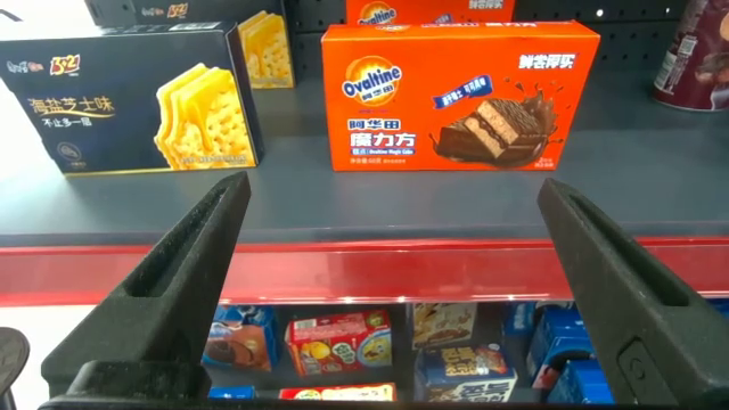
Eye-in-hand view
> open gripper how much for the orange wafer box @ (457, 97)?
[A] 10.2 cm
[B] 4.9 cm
A
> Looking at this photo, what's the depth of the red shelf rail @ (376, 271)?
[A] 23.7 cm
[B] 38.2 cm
A
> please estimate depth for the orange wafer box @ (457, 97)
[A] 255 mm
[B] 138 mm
A
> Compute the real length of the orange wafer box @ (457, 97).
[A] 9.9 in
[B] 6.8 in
B
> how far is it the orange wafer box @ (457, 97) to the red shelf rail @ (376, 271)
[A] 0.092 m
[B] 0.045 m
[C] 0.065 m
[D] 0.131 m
D
